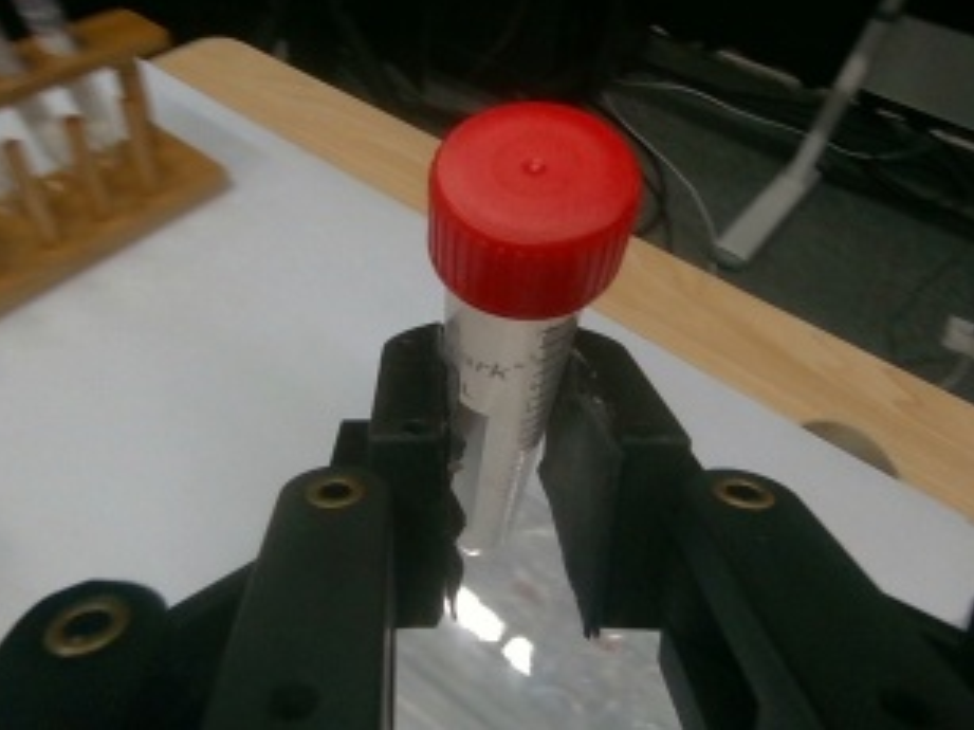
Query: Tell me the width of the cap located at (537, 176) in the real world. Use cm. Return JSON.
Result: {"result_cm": 1.6}
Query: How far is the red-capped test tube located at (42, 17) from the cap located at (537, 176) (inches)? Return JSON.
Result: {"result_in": 13.8}
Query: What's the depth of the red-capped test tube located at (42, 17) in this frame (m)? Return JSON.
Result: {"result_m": 0.316}
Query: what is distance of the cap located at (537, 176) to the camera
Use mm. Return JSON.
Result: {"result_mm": 54}
